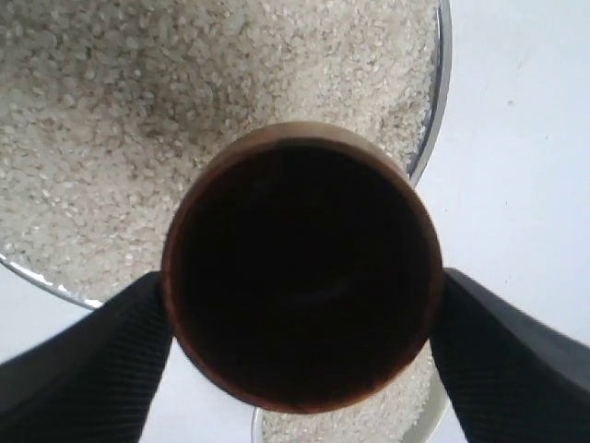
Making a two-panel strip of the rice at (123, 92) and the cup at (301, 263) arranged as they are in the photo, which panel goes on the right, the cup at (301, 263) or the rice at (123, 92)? The cup
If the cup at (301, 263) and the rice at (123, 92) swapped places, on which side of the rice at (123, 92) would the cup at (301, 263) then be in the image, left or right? Left
